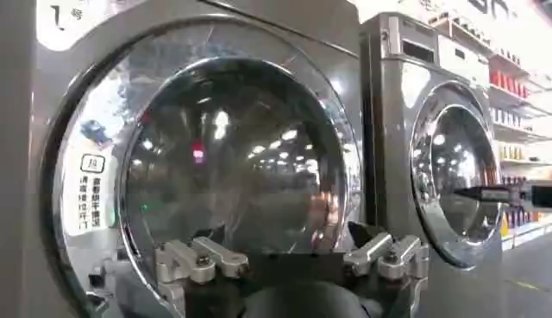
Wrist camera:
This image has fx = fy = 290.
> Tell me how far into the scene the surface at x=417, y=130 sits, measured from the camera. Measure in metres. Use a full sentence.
The distance from the camera to the surface at x=417, y=130 is 0.745m.
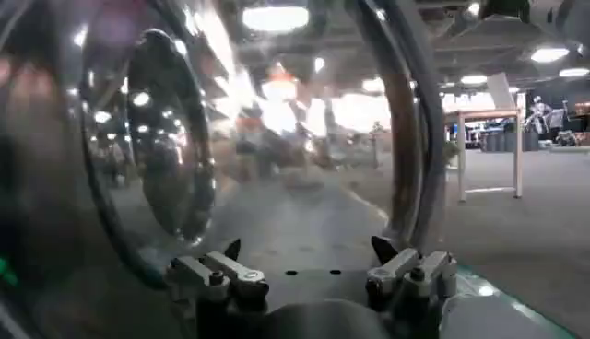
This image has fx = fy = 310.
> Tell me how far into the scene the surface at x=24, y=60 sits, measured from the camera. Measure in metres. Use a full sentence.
The distance from the camera to the surface at x=24, y=60 is 0.272m.
